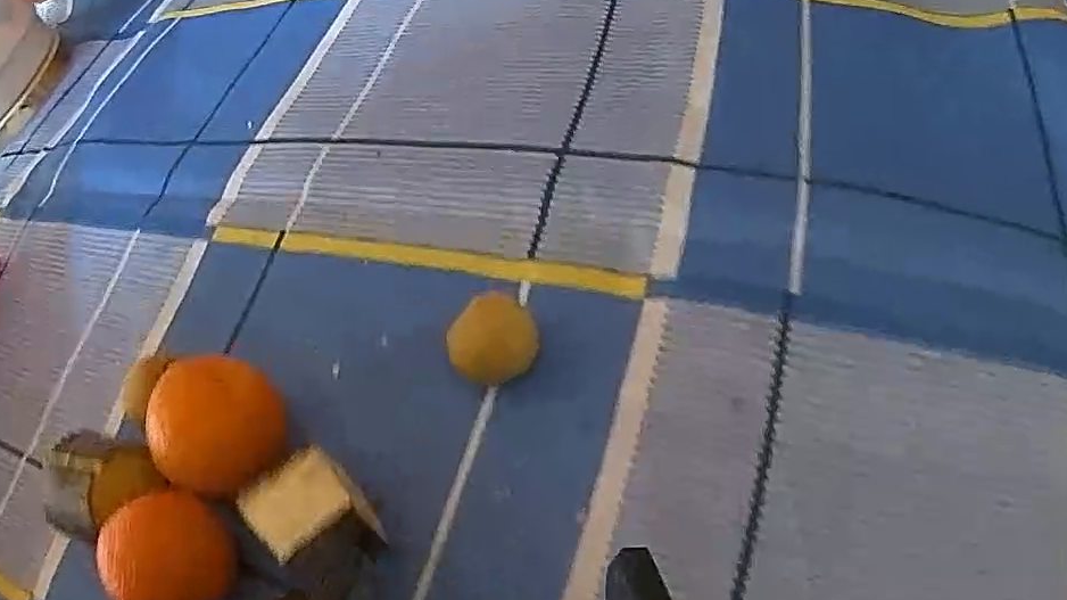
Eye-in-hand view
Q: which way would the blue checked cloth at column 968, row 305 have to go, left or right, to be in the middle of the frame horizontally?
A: Left
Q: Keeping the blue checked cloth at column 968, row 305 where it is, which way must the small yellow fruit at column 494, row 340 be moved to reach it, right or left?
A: Right
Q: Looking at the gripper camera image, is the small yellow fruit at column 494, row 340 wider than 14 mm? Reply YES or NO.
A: YES
